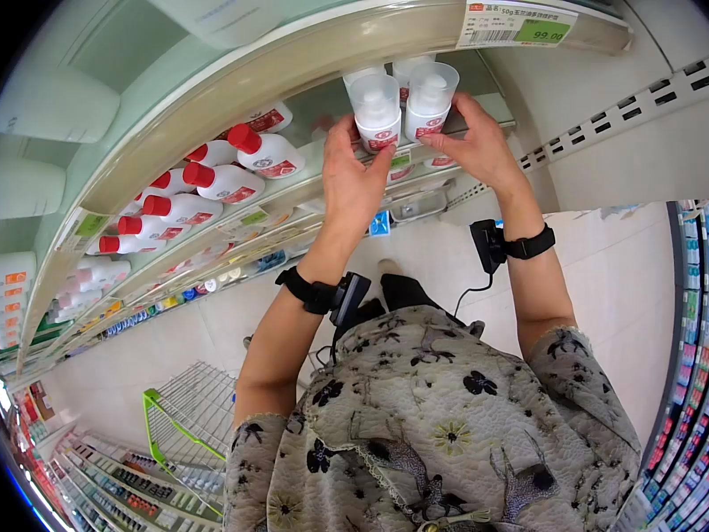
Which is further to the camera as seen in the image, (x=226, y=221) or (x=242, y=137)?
(x=226, y=221)

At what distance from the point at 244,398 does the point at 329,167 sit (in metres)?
0.269

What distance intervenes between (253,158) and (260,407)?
274 mm

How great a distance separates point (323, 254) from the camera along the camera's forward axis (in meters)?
0.285

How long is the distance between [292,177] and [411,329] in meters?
0.251

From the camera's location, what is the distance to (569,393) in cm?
16.9

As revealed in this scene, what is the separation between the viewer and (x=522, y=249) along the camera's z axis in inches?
11.13

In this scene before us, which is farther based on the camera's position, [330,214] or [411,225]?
[411,225]

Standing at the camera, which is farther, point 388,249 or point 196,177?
point 388,249

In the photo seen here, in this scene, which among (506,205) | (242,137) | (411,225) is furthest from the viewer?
(411,225)

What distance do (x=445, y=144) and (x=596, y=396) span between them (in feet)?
0.998

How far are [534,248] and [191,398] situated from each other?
38.12 inches

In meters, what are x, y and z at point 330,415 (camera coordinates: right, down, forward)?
(-0.023, 0.128, 0.209)

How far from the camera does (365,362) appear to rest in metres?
0.271

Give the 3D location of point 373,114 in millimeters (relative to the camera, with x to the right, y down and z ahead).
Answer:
(16, -144, 230)

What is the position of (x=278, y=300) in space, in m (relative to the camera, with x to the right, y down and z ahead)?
(-0.085, 0.038, 0.295)

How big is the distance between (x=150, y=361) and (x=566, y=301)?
2.375 meters

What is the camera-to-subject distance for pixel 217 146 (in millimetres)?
267

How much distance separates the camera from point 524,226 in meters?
0.266

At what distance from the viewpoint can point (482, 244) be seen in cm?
33.1

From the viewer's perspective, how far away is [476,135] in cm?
24.5

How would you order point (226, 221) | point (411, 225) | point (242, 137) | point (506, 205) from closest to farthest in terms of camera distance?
point (242, 137) < point (506, 205) < point (226, 221) < point (411, 225)

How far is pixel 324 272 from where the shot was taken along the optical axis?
287 millimetres
